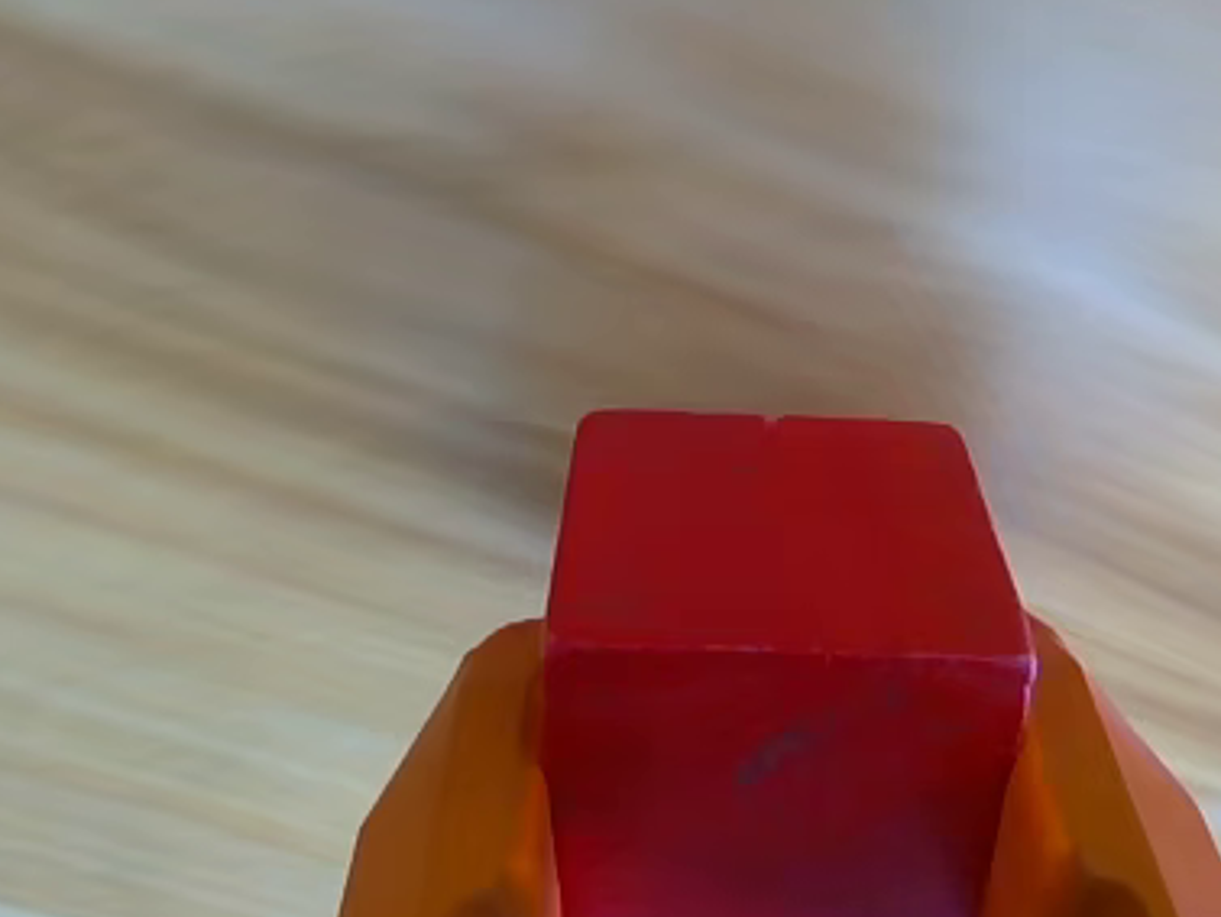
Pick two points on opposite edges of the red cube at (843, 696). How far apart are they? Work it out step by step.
True size ≈ 4.0 cm
Edges: (544, 685), (1026, 703)
Size in pixels = sqrt((1026 - 544)^2 + (703 - 685)^2) = 482 px
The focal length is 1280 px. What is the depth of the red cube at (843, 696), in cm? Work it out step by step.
Depth = focal length * true size / size in pixels = 1280 * 4.0 / 482 = 10.6 cm
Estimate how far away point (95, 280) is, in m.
0.145
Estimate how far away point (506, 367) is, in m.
0.150
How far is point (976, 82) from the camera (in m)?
0.131
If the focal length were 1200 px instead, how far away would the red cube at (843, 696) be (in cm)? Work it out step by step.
Depth = focal length * true size / size in pixels = 1200 * 4.0 / 482 = 10.0 cm
